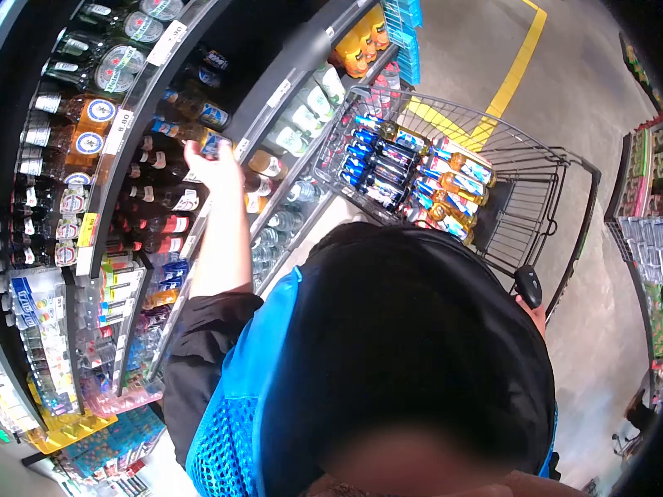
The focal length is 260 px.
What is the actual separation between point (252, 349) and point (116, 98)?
0.488 meters

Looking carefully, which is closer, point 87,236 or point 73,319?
point 87,236

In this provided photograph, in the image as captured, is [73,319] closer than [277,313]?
No

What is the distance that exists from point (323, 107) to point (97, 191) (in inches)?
32.44

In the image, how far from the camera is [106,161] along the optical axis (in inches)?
13.82

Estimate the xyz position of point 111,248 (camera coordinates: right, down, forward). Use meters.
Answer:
(-0.633, -0.003, 0.532)

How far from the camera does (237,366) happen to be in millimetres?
195

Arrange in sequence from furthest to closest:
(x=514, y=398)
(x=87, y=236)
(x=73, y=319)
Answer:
(x=73, y=319), (x=87, y=236), (x=514, y=398)

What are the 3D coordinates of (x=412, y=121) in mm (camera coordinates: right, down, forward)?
(665, -994, 1759)

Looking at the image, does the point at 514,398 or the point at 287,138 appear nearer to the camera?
the point at 514,398

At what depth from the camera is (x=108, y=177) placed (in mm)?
348

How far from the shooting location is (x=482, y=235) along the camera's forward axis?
0.768m

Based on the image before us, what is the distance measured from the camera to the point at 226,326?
0.256 metres

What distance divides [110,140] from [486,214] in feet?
3.523

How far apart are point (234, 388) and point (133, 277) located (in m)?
0.664

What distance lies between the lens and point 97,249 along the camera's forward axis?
403mm

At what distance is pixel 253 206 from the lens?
37.45 inches

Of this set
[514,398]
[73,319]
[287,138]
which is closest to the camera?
[514,398]

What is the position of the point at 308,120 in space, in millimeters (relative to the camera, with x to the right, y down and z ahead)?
(-74, -472, 851)

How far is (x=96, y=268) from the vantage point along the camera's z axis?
420 mm

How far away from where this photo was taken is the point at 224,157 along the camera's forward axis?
0.423 m

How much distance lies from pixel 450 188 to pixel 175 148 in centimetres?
88.0

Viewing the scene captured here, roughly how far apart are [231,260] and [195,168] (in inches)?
8.00
